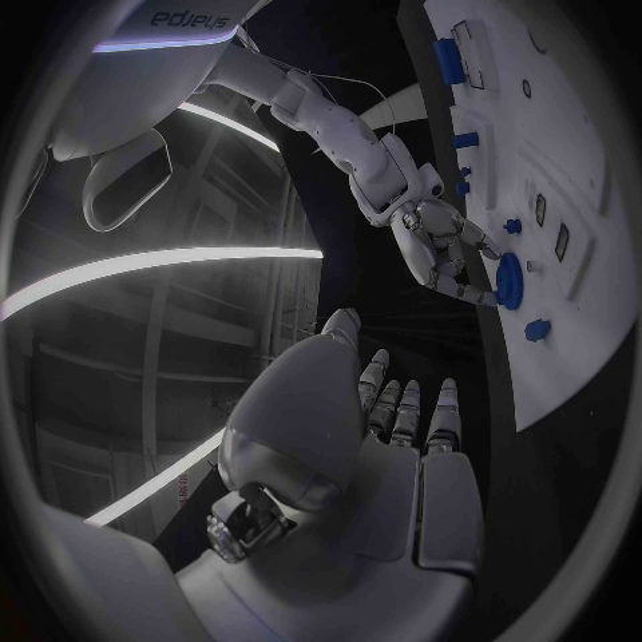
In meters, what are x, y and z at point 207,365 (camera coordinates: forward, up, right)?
(2.253, -0.492, -1.623)

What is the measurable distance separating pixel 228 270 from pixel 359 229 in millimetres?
1896

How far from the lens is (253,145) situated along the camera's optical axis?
2.275 meters

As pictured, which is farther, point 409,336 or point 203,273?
point 203,273

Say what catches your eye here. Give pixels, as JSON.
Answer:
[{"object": "disc", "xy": [508, 281]}]

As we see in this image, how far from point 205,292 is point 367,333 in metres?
2.093

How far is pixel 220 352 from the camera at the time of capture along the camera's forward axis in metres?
2.401

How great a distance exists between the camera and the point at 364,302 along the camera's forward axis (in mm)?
1301

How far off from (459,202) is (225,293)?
8.584 ft

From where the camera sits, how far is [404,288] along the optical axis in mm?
1166

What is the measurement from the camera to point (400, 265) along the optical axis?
4.051 ft

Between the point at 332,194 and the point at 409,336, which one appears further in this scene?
the point at 332,194

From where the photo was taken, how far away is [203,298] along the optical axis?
208.0cm

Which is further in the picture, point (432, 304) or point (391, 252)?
point (391, 252)

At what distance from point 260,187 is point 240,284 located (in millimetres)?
1409

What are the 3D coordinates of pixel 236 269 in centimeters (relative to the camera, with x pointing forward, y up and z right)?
(244.4, 60.7, -126.8)

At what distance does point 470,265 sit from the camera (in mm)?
378

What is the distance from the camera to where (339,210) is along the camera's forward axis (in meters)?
1.354
